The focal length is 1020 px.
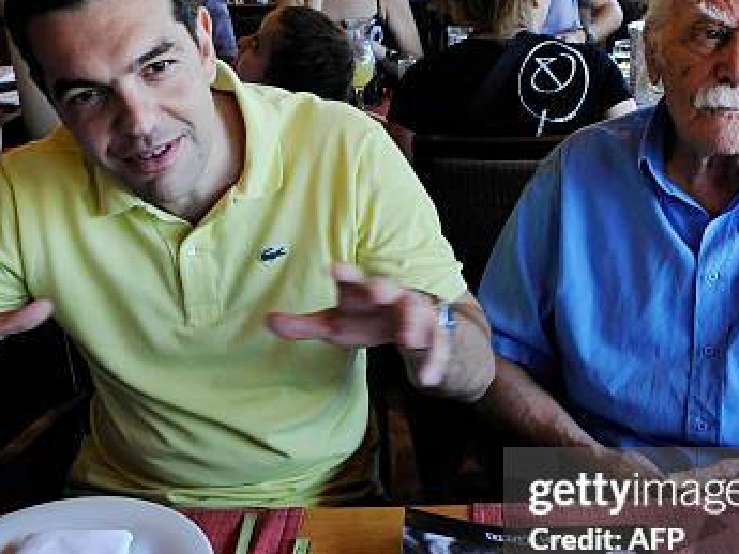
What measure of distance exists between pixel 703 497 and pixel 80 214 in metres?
0.99

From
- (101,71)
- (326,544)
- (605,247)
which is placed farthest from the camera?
(605,247)

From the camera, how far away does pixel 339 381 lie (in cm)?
162

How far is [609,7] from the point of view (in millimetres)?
4708

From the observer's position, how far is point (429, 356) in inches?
51.5

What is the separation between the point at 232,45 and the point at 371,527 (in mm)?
3436

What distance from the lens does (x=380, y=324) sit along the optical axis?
52.2 inches

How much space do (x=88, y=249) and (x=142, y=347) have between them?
17 centimetres

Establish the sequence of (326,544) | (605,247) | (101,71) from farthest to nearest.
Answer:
1. (605,247)
2. (101,71)
3. (326,544)

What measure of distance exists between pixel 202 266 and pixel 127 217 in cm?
13

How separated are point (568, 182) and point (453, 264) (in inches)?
10.5

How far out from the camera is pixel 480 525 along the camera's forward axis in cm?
117

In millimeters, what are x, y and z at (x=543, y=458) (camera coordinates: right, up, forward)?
(293, -307, 1701)

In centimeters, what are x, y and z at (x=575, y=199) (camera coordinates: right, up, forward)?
(34, 13, 170)

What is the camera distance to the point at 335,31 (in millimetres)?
2786

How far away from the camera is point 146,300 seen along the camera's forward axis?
152 cm

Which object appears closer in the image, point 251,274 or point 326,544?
point 326,544

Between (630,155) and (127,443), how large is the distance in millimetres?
947

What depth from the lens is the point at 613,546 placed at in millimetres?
1141

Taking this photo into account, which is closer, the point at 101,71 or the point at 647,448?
the point at 101,71

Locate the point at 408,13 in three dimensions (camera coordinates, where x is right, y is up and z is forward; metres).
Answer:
(0.17, 1.12, 4.46)

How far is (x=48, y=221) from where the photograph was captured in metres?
1.53
